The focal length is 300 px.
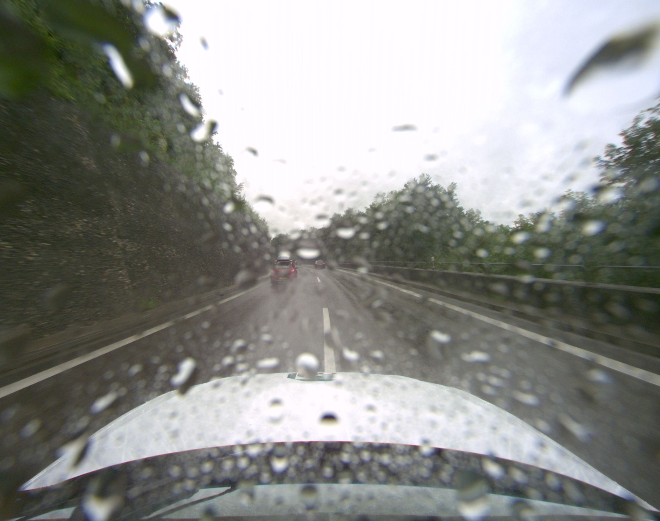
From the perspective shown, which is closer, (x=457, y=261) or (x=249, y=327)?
(x=249, y=327)

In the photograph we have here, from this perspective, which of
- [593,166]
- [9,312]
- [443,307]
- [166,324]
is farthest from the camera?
[593,166]

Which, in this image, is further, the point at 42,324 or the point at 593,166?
the point at 593,166

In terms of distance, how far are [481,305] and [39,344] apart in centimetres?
1078

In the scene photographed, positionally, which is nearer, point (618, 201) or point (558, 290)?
point (558, 290)

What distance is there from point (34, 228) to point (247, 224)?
2417 cm

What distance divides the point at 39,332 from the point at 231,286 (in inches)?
462

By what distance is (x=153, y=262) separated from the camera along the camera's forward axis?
9.98 metres

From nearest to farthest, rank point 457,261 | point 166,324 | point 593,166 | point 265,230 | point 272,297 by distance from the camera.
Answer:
1. point 166,324
2. point 593,166
3. point 272,297
4. point 457,261
5. point 265,230

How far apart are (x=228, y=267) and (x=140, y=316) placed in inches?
422

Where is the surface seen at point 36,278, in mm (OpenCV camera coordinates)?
(-5871, 353, 5588)

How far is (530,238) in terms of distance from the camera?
1953cm

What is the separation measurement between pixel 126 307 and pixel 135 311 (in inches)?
12.2

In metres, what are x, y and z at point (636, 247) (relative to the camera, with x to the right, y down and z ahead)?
(10.35, -0.46, 11.09)

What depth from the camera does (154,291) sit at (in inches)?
376

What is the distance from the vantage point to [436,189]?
38.7 meters

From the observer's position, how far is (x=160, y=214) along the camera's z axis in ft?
38.0

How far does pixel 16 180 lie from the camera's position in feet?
19.0

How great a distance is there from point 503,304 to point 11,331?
11070mm

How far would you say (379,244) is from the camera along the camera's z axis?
146 ft

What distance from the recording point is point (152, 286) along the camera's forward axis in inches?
372

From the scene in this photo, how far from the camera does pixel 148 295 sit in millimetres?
9099

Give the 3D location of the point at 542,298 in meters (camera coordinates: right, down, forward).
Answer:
(5.35, 0.95, 8.12)
